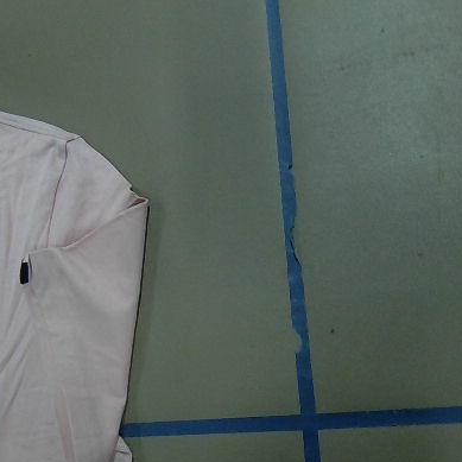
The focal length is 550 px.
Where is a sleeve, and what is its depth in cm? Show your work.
Location: (84, 278)
Edges: (63, 445), (97, 154)
Size in the image = √((97 - 63)² + (445 - 154)²) = 293 px
Real size ≈ 22.5 cm
Distance = focal length × real size / size in the image = 550 × 22.5 / 293 = 42.2 cm
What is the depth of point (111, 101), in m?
0.450
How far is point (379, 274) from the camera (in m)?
0.361
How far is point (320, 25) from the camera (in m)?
0.406
